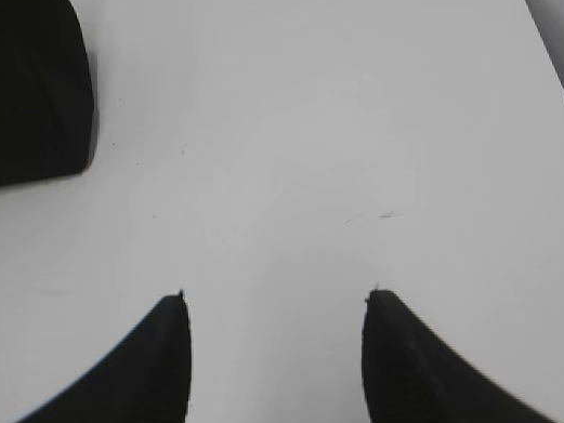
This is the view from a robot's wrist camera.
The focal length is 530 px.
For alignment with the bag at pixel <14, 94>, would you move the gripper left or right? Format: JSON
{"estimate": "left"}
